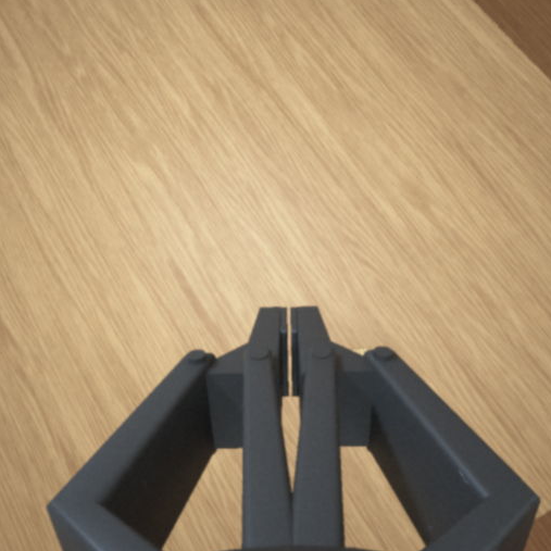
(1) i need the depth for the point at (354, 471)
Measure in cm. Say it as you would aloud.
Solution: thirty-three centimetres
(2) How much distance lies between the point at (13, 542) and the point at (354, 471), point to point? Measure in cm. Say it as you would aloud.
Solution: thirty-five centimetres
(3) In terms of distance to the camera, which is greater: the point at (53, 129) or the point at (345, 332)?
Solution: the point at (53, 129)
(4) Quick sanity check: the point at (360, 448) more than 67 centimetres out from the camera?
Solution: no
